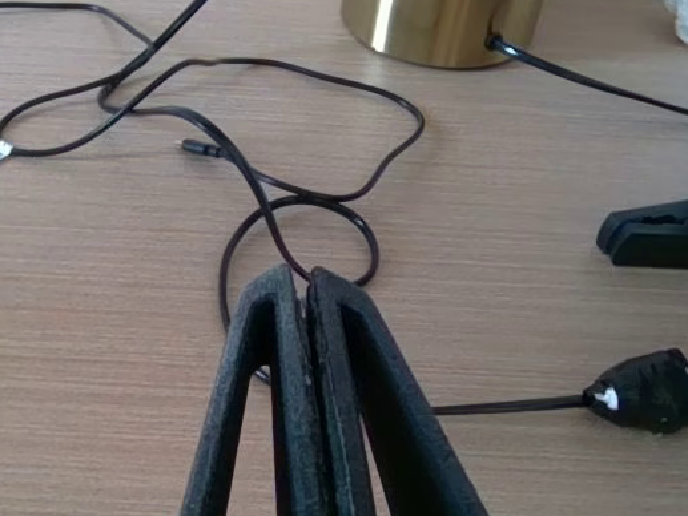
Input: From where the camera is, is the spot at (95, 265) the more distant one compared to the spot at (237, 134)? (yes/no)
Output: no
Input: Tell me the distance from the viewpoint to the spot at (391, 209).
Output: 43.1 centimetres
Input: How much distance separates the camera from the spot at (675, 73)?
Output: 55.3 centimetres
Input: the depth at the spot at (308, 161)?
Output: 44.7 centimetres
